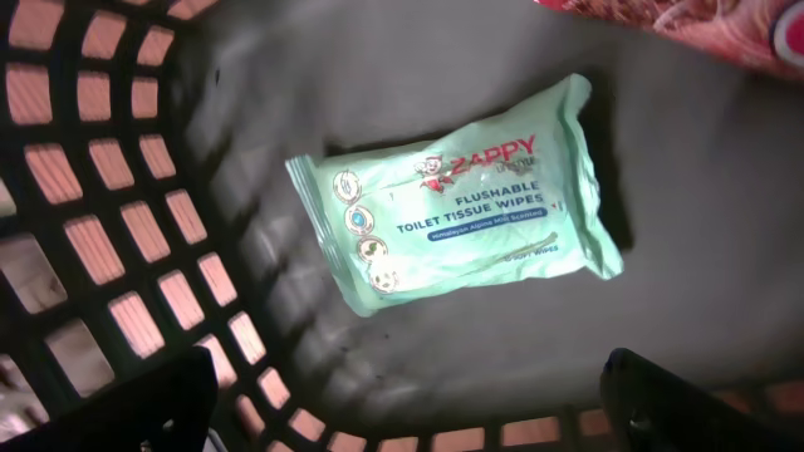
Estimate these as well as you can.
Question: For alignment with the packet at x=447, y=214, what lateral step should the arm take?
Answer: 0.018 meters right

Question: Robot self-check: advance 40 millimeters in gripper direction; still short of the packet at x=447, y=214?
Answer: yes

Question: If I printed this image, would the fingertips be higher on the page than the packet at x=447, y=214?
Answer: no

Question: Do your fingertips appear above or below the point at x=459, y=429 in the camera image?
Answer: above

